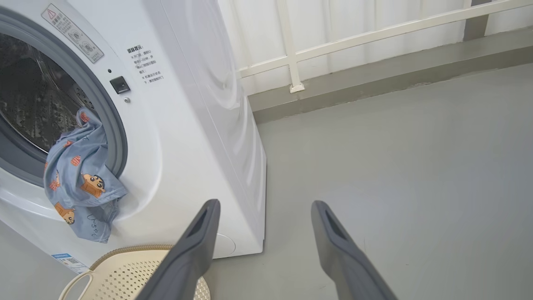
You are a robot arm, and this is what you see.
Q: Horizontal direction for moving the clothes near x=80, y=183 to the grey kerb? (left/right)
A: Right.
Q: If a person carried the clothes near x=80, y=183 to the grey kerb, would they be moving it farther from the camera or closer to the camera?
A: Farther.
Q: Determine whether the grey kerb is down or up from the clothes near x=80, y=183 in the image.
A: Up.
